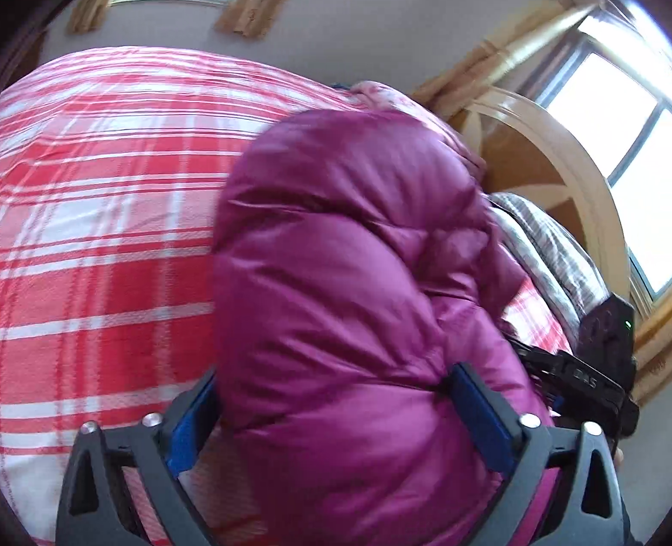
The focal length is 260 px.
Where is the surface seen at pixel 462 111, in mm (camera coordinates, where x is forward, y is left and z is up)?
(1142, -685, 902)

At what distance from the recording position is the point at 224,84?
1.479ft

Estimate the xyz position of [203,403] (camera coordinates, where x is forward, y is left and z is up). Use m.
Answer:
(0.080, 0.049, -0.047)

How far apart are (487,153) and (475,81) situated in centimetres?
44.1

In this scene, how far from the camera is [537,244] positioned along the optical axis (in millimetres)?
625

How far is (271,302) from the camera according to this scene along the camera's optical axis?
85mm

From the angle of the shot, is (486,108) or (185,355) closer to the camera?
(185,355)

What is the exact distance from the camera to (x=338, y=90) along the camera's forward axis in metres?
1.089

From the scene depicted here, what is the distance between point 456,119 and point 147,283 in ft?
5.113

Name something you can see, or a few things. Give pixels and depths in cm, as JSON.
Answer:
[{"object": "wooden headboard", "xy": [551, 173], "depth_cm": 79.5}]

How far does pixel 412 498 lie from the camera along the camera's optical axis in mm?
60

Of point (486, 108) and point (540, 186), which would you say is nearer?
point (540, 186)

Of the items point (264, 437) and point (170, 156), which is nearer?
point (264, 437)

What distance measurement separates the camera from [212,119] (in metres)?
0.308

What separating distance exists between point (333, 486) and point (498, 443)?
0.055 metres

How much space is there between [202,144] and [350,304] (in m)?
0.287

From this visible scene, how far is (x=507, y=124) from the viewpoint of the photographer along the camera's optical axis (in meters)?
0.939

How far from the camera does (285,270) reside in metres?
0.088
